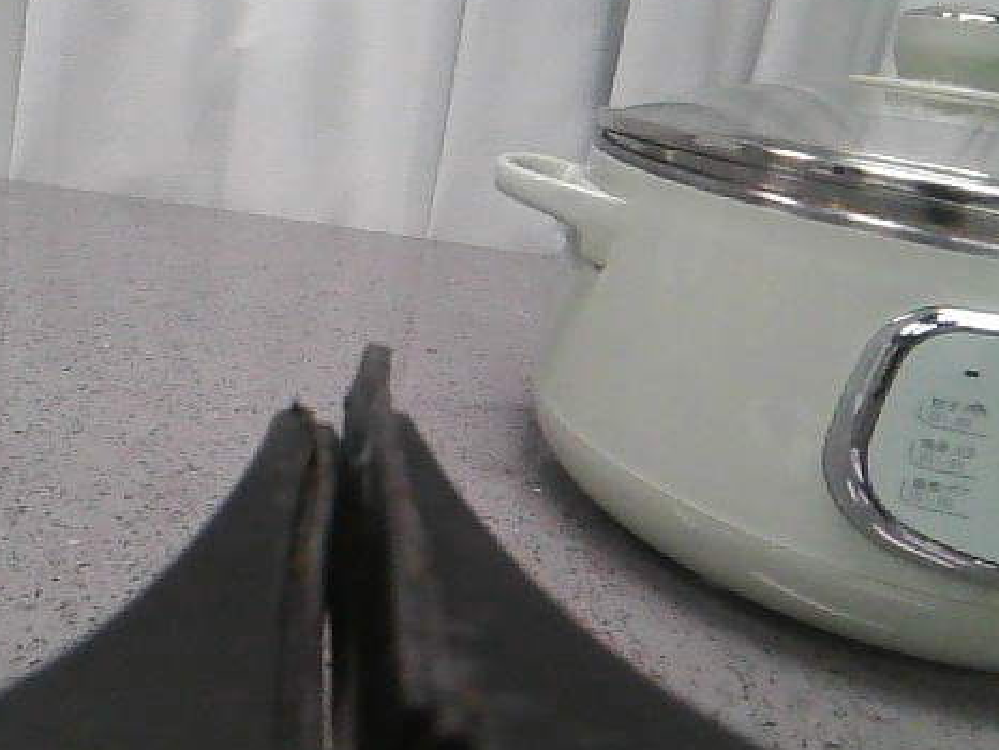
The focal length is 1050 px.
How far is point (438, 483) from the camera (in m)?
0.103
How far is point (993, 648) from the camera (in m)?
0.296
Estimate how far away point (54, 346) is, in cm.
48.4
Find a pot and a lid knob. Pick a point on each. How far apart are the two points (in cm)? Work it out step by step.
Pot: at (787, 384), depth ≈ 30.3 cm
Lid knob: at (978, 48), depth ≈ 35.7 cm
Offset in the image plane ≈ 13.7 cm
Depth offset = 35.7 - 30.3 = 5.4 cm
Distance = √(offset in the image plane² + depth offset²) = √(13.7² + 5.4²) = 14.7 cm
